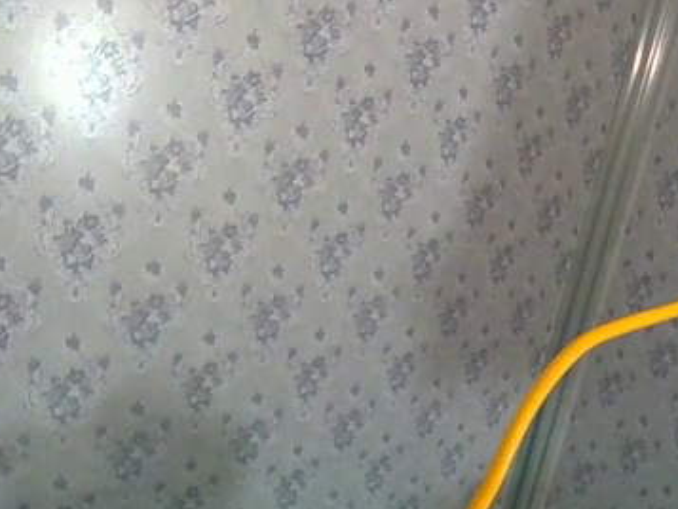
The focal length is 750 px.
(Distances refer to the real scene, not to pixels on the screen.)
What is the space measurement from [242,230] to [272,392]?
171 millimetres

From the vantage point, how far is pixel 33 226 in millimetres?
585

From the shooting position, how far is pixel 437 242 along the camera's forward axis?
0.798 m

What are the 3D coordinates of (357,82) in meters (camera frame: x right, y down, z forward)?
(0.019, -0.155, 0.695)

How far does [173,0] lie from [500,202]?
405 millimetres

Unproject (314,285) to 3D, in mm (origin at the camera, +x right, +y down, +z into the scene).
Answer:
(-22, 31, 732)

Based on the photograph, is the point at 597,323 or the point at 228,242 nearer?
the point at 228,242

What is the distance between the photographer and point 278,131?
66.7cm

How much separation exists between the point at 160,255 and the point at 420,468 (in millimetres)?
433

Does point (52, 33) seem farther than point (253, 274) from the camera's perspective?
No

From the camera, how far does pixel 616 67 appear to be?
0.865m

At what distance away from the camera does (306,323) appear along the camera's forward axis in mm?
739

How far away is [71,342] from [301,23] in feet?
1.057

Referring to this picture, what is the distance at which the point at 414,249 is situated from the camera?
786 millimetres

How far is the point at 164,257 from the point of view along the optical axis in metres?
0.645

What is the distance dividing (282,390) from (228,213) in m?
0.192

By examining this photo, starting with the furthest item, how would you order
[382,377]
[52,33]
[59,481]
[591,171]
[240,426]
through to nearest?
[591,171] → [382,377] → [240,426] → [59,481] → [52,33]

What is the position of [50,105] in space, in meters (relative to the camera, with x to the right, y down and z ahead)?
(-0.203, -0.105, 0.570)

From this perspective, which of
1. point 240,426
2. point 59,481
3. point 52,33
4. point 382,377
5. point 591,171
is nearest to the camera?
point 52,33

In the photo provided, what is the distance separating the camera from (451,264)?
2.687 feet

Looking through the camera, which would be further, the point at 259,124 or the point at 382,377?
the point at 382,377

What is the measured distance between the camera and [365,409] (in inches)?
32.01

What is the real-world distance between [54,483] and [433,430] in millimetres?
424
